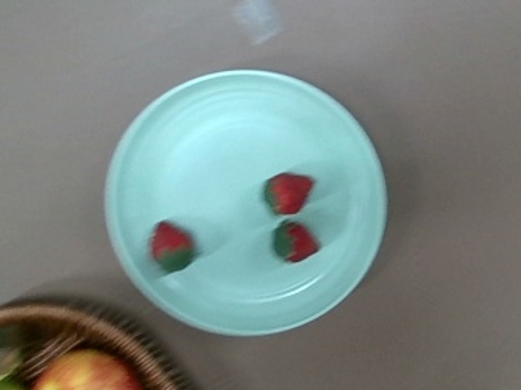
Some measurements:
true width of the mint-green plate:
201 millimeters
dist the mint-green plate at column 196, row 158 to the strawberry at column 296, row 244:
97 millimeters
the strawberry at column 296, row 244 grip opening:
32 millimeters
